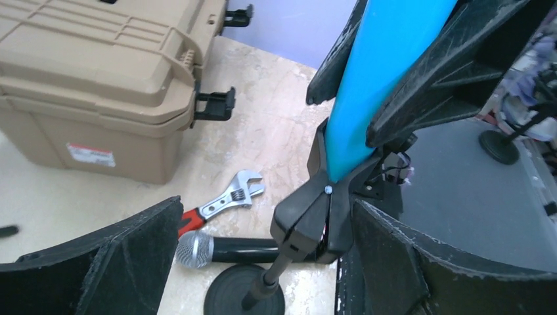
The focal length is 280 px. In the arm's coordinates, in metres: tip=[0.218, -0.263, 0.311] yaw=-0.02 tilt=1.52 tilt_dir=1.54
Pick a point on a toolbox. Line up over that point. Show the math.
Toolbox: pixel (105, 58)
Where the gripper would land: (225, 314)
Offset right in the image ≈ -0.165 m
Offset up in the image ≈ 0.190 m
Image right, in the arm's axes = (cos(yaw), sin(yaw)) = (cos(-0.02), sin(-0.02)) = (1.000, -0.020)
Image up, in the arm's axes = (-sin(yaw), cos(yaw)) = (0.020, 1.000)
Move = offset right × image right + offset up × image up = -0.165 × (1.000, -0.020) + 0.190 × (0.020, 1.000) = (-0.161, 0.193) m
Target = tip + move = (0.218, -0.263) + (-0.161, 0.193) = (0.057, -0.070) m
Distance to move = √((-0.161)² + 0.193²) = 0.251 m
Already lined up (within 0.02 m)? 0.251 ≥ 0.02, so no
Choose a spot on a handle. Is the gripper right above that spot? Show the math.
Handle: pixel (192, 222)
Where the gripper would land: (225, 314)
Offset right in the image ≈ -0.065 m
Offset up in the image ≈ 0.116 m
Image right, in the arm's axes = (cos(yaw), sin(yaw)) = (cos(-0.02), sin(-0.02)) = (1.000, -0.020)
Image up, in the arm's axes = (-sin(yaw), cos(yaw)) = (0.020, 1.000)
Move = offset right × image right + offset up × image up = -0.065 × (1.000, -0.020) + 0.116 × (0.020, 1.000) = (-0.063, 0.117) m
Target = tip + move = (0.218, -0.263) + (-0.063, 0.117) = (0.155, -0.146) m
Distance to move = √((-0.063)² + 0.117²) = 0.133 m
Lined up (within 0.02 m)? 0.133 ≥ 0.02, so no
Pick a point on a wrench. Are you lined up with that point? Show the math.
Wrench: pixel (236, 196)
Where the gripper would land: (225, 314)
Offset right in the image ≈ -0.004 m
Offset up in the image ≈ 0.172 m
Image right, in the arm's axes = (cos(yaw), sin(yaw)) = (cos(-0.02), sin(-0.02)) = (1.000, -0.020)
Image up, in the arm's axes = (-sin(yaw), cos(yaw)) = (0.020, 1.000)
Move = offset right × image right + offset up × image up = -0.004 × (1.000, -0.020) + 0.172 × (0.020, 1.000) = (-0.001, 0.172) m
Target = tip + move = (0.218, -0.263) + (-0.001, 0.172) = (0.217, -0.091) m
Distance to move = √((-0.001)² + 0.172²) = 0.172 m
Lined up (within 0.02 m)? 0.172 ≥ 0.02, so no
